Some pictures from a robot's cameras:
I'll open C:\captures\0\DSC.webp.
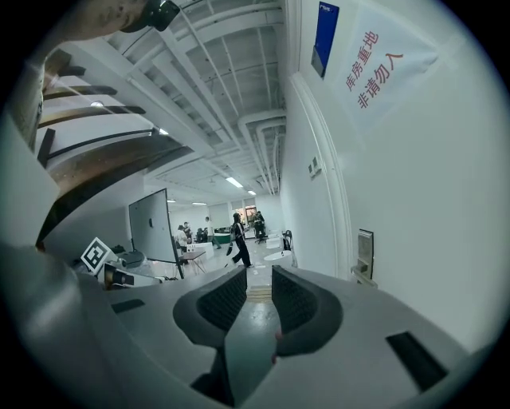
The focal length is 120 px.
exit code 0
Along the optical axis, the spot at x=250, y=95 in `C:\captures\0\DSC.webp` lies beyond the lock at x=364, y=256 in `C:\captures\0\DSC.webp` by 78.2 centimetres.
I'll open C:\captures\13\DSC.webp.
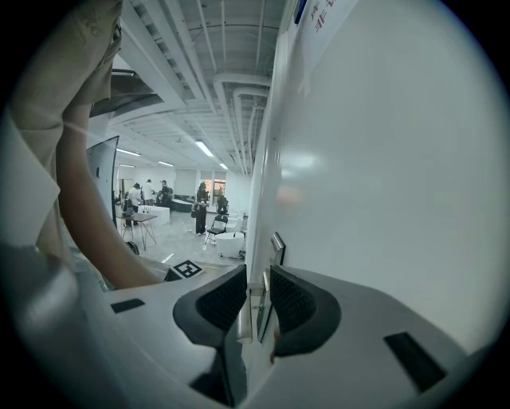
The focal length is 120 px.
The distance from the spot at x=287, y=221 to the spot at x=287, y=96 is 31.7 centimetres.
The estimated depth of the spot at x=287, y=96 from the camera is 24.4 centimetres.
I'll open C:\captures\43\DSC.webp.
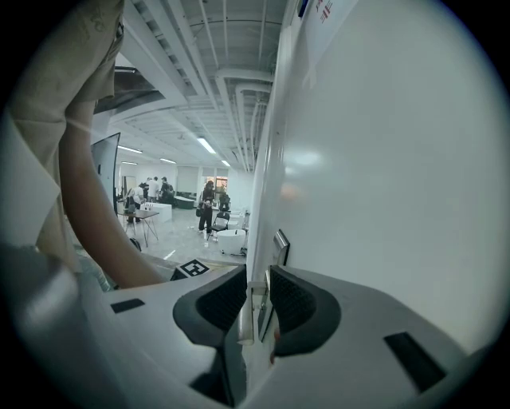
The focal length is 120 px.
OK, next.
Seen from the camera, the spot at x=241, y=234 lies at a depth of 273.9 centimetres.
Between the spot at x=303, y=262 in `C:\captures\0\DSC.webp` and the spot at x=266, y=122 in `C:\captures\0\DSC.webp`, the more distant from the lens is the spot at x=303, y=262 in `C:\captures\0\DSC.webp`.
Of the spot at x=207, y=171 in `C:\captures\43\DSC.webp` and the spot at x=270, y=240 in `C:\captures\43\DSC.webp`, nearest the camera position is the spot at x=270, y=240 in `C:\captures\43\DSC.webp`.
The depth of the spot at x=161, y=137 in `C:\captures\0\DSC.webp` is 104.3 centimetres.
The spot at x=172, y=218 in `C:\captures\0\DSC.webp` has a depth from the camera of 451.6 centimetres.
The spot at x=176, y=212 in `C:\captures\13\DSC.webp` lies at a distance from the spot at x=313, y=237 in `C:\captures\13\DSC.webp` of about 567.4 centimetres.
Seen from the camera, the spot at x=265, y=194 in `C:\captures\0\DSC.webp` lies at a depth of 472.2 centimetres.
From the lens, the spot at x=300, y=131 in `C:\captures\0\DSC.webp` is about 77.3 centimetres away.
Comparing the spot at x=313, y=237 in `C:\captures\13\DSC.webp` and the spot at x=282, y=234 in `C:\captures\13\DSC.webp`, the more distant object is the spot at x=282, y=234 in `C:\captures\13\DSC.webp`.
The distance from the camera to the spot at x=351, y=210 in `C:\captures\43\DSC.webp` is 7.3 centimetres.
